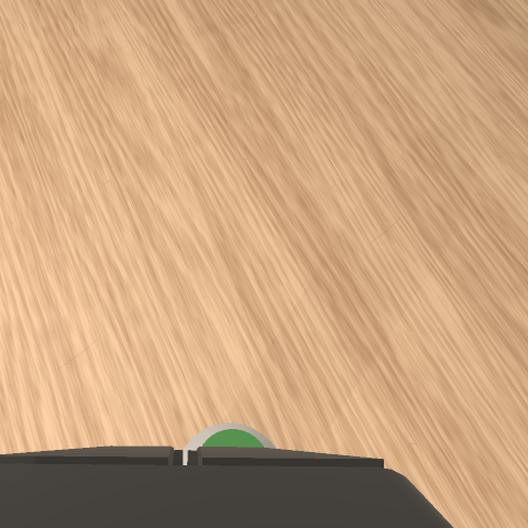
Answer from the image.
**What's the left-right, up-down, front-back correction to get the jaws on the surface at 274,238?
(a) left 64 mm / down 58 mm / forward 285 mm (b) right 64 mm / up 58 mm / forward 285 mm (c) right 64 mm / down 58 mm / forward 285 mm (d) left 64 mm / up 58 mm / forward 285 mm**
(b) right 64 mm / up 58 mm / forward 285 mm

